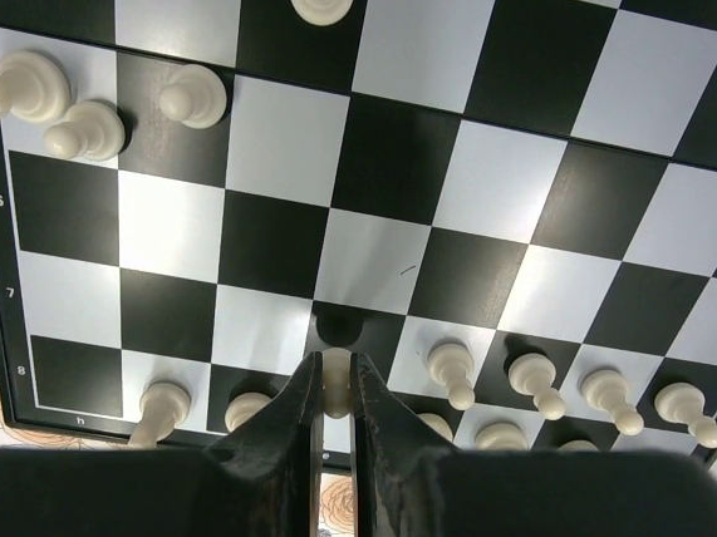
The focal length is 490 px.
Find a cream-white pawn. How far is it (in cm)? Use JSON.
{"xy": [604, 388], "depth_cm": 17.2}
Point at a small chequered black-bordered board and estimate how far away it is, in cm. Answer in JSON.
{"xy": [492, 175], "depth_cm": 14.3}
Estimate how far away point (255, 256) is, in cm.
15.5
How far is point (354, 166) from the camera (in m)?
0.142
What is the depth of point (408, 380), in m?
0.177
